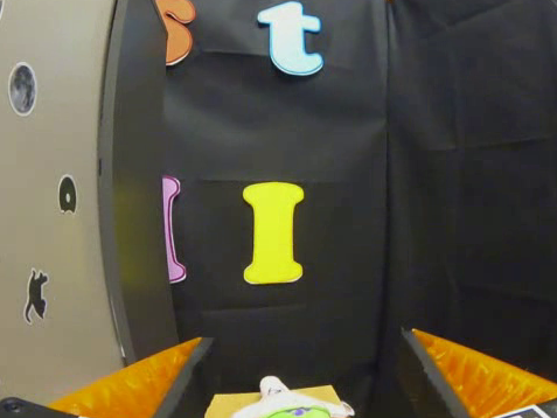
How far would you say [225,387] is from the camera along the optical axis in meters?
1.05

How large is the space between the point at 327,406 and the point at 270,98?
0.87m

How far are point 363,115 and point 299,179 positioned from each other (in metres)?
0.30

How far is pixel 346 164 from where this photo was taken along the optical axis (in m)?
1.07

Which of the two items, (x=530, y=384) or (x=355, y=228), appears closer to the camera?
(x=530, y=384)

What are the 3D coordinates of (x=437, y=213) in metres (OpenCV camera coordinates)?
(0.405, 0.019, 0.897)

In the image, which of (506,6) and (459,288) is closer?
(506,6)

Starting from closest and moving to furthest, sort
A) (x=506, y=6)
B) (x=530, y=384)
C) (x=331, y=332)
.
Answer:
(x=530, y=384) → (x=506, y=6) → (x=331, y=332)

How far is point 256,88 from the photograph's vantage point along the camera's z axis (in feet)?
3.23

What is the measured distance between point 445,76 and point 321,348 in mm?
975

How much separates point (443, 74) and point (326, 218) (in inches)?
22.14

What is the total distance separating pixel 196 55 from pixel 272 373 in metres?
1.09

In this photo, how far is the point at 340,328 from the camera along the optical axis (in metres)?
1.12

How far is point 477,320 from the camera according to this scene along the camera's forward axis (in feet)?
2.42

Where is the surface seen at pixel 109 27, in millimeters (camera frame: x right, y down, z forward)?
(-215, -247, 377)

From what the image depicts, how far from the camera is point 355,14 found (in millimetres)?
1049

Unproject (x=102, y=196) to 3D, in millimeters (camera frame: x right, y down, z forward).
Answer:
(-201, -11, 392)

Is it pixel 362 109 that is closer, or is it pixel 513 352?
pixel 513 352

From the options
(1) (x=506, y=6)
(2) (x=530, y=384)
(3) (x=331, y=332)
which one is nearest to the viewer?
(2) (x=530, y=384)

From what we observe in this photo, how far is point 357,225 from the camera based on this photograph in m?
1.10

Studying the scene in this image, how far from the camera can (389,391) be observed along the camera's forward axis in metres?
1.08

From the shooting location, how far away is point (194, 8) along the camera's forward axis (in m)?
0.90

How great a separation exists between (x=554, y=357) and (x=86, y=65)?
2.975 feet
